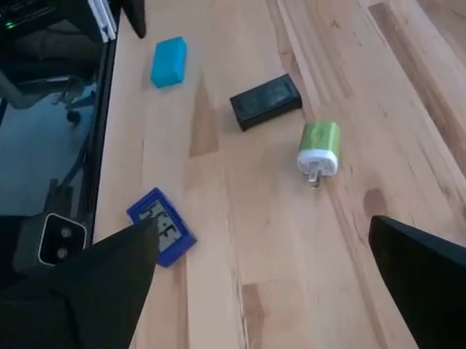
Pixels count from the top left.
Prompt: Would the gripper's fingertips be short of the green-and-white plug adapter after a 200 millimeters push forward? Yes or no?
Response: No

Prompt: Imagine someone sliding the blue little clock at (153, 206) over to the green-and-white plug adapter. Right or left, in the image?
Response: Right

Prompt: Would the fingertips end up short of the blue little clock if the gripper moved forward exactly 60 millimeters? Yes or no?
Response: Yes

